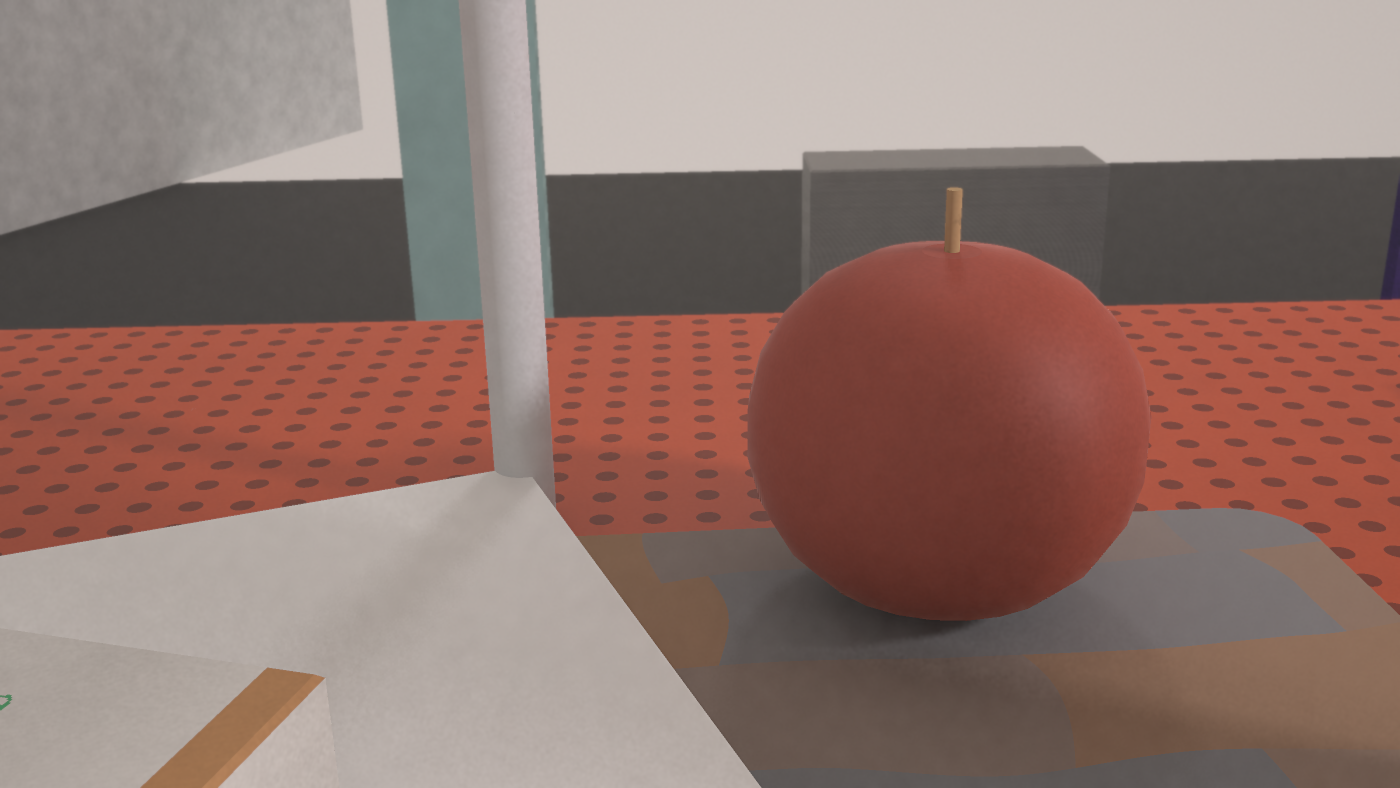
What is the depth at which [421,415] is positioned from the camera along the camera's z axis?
0.337 meters

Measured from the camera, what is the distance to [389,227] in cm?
399.4

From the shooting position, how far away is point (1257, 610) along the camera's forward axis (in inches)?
9.53

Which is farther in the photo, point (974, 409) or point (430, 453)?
point (430, 453)

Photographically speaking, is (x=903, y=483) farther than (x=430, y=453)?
No

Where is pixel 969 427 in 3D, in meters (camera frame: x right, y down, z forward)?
(0.039, 0.005, 0.207)

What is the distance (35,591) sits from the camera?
236 mm

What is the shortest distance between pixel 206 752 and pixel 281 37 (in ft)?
17.105

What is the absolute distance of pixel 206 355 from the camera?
0.382 meters

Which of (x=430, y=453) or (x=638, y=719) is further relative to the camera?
(x=430, y=453)

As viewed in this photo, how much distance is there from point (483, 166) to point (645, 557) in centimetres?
7.8

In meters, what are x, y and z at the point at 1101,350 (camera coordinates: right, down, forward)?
(0.061, -0.007, 0.217)

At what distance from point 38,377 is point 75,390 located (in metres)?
0.017

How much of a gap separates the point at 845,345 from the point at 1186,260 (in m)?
3.521

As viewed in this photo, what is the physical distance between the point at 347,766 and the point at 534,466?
0.313 feet

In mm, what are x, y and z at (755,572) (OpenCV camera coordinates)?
(10, 33, 258)

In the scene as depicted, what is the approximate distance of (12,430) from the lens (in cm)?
33.3

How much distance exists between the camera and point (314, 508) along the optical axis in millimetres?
264

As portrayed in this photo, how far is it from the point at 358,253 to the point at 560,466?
3554 millimetres

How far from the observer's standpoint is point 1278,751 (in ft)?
0.670

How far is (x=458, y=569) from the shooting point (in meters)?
0.240
